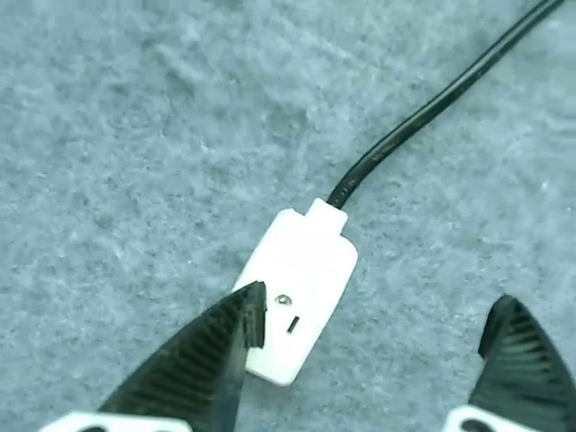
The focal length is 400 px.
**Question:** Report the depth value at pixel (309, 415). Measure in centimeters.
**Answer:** approximately 14.9 centimeters

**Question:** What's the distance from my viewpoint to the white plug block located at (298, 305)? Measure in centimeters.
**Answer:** approximately 12.5 centimeters

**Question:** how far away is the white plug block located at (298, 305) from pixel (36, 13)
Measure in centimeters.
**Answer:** approximately 12.3 centimeters

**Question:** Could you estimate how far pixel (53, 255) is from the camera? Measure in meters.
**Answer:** approximately 0.136 meters

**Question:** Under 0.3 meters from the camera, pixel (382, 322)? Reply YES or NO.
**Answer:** YES

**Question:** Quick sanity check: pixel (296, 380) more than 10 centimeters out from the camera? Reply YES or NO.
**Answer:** YES

